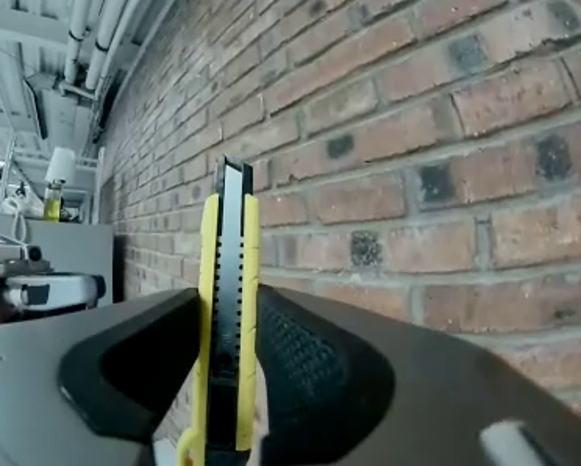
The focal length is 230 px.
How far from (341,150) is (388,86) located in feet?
0.304

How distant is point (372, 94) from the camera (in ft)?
0.807

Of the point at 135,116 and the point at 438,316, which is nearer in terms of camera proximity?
the point at 438,316

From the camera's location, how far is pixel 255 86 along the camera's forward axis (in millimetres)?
364

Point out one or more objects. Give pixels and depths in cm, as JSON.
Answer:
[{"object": "knife", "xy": [227, 310], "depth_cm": 11.3}]

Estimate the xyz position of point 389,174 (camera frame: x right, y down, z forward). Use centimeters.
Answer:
(10.8, -5.9, 24.9)

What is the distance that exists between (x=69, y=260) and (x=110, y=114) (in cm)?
162.6

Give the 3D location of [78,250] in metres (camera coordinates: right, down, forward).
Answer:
(-0.812, 0.117, 0.713)

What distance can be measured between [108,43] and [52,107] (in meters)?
1.224

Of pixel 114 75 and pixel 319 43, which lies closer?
pixel 319 43

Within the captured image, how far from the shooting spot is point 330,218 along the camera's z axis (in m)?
0.297

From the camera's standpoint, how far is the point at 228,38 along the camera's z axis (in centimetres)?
40.8

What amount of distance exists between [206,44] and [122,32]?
782 mm

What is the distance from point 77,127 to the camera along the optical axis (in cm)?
158.5

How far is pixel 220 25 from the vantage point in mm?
425

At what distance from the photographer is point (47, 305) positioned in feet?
0.504

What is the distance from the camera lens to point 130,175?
889 mm
